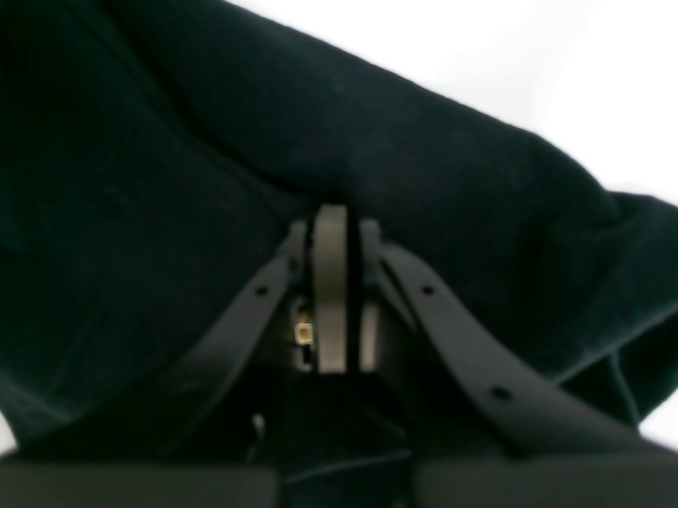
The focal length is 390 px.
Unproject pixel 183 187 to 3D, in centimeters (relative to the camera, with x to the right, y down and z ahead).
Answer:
(-5.4, -2.3, 13.7)

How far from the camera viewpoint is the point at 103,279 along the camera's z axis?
0.139 meters

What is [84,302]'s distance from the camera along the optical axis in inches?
5.48

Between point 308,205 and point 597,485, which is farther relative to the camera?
point 308,205

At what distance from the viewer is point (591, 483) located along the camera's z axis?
0.037 m

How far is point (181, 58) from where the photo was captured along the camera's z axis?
0.438 ft

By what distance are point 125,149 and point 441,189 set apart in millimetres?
112

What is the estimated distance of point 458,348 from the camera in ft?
0.217

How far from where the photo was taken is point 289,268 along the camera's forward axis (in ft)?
0.315

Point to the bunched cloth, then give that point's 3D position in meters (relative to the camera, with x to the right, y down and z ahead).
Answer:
[175,176], at (-0.057, -0.027, 0.137)

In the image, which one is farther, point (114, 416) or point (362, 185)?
point (362, 185)

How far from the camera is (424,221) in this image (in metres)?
0.132

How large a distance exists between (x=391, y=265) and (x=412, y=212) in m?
0.042

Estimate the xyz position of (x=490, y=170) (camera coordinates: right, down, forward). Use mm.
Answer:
(51, -28, 130)

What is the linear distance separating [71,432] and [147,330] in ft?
0.312

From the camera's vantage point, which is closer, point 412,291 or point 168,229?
point 412,291

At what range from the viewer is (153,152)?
137 millimetres
